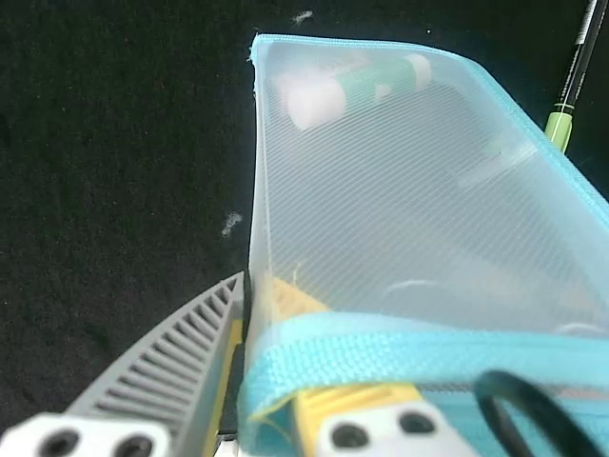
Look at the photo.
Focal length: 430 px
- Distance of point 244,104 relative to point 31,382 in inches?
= 8.9
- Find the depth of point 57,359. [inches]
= 11.0
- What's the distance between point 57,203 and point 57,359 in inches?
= 4.0
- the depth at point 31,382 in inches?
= 11.0
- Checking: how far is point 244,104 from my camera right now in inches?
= 10.8
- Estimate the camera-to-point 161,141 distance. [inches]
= 11.0
